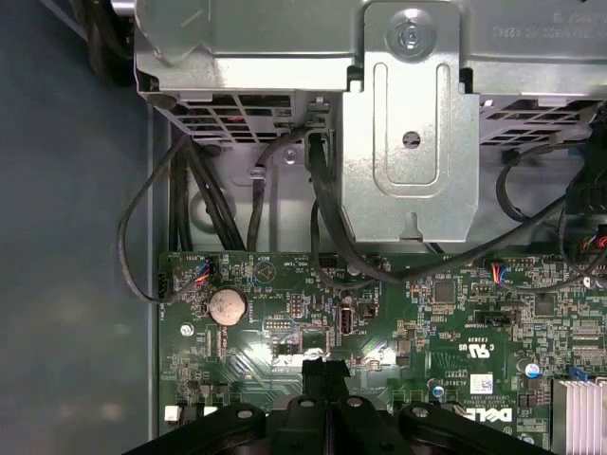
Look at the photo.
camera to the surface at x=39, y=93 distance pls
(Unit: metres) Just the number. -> 0.120
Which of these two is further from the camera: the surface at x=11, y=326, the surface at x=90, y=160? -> surface at x=90, y=160
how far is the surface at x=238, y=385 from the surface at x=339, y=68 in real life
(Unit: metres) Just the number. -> 0.176
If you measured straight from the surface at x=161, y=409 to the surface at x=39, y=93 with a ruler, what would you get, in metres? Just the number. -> 0.174
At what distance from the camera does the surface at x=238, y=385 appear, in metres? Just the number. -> 0.216
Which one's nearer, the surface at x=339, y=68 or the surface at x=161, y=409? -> surface at x=339, y=68
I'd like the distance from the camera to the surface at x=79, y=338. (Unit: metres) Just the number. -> 0.142
